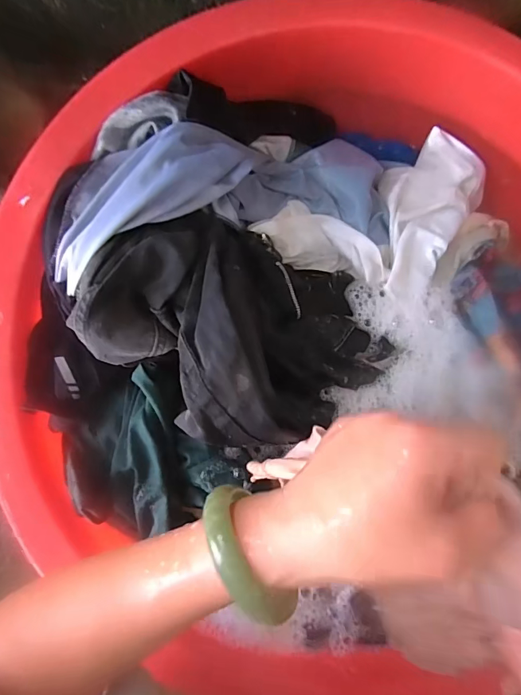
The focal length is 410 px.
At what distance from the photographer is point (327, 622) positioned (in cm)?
38.8

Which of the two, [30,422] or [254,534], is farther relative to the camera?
[30,422]

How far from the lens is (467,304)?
45.9 centimetres

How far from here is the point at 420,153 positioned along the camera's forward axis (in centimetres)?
49.4

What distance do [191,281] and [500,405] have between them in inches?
13.64

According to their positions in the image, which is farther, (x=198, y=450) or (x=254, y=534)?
(x=198, y=450)

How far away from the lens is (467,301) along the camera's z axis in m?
0.459

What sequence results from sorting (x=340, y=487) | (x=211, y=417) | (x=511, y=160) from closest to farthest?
(x=340, y=487), (x=211, y=417), (x=511, y=160)

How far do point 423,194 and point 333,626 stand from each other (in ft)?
1.540

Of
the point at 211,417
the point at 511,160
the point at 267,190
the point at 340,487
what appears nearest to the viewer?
the point at 340,487

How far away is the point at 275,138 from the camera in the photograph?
0.472 meters

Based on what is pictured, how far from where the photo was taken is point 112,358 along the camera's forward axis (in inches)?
13.82

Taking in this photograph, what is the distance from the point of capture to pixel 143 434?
0.356 meters

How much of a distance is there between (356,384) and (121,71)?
1.276 ft

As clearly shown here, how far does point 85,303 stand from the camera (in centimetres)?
32.8

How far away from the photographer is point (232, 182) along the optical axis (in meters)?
0.390

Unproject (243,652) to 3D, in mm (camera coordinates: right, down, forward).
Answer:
(-16, 276, 350)

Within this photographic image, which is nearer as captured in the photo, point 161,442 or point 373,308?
point 161,442

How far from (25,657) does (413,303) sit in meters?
0.437

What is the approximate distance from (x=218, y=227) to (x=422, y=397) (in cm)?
27.2

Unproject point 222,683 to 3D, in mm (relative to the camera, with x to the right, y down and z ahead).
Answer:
(-33, 294, 334)

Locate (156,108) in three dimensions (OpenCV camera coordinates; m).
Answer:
(-0.098, -0.221, 0.395)

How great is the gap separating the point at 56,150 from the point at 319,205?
0.268 meters
